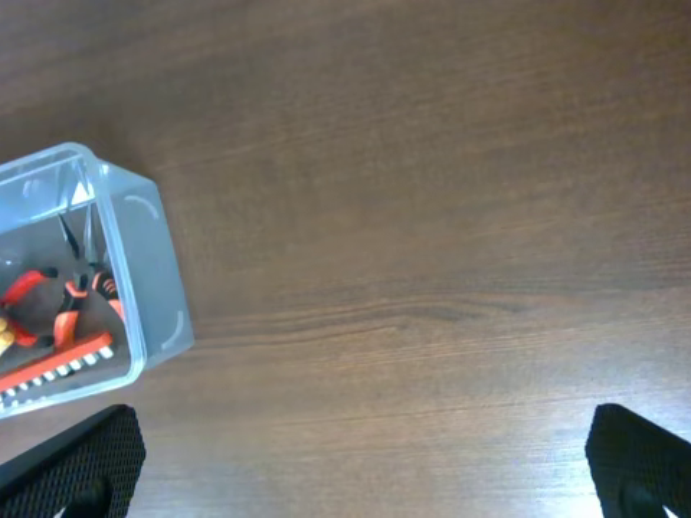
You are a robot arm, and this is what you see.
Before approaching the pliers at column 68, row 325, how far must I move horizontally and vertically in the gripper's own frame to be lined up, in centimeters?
left by 27.8, down by 17.1
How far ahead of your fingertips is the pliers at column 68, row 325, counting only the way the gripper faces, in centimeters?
30.0
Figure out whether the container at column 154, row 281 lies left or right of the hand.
left
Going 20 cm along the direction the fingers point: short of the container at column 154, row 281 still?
Yes.
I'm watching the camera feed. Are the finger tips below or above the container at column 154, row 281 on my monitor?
Below.
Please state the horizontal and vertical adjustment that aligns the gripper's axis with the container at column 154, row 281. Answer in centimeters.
left by 16.8, down by 10.5
